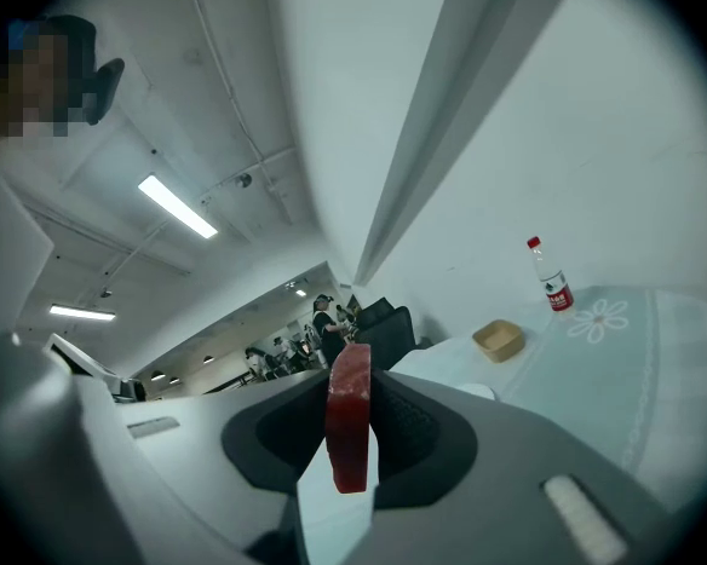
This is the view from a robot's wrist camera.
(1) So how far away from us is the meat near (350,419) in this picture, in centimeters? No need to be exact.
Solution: 7cm
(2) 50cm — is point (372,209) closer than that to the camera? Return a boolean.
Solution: false
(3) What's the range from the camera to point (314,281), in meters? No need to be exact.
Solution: 4.78m
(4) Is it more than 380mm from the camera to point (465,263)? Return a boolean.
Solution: true
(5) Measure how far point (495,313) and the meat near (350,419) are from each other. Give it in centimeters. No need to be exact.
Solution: 95cm
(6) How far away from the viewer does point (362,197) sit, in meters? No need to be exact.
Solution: 1.10m
